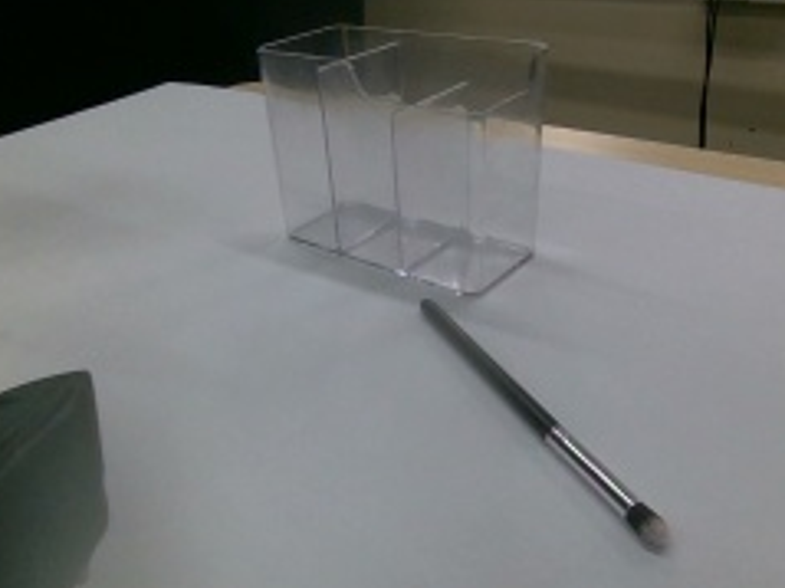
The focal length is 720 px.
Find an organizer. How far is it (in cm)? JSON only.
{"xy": [405, 110], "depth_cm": 29.9}
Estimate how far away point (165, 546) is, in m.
0.219
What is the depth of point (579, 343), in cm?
29.3
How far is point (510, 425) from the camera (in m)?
0.254
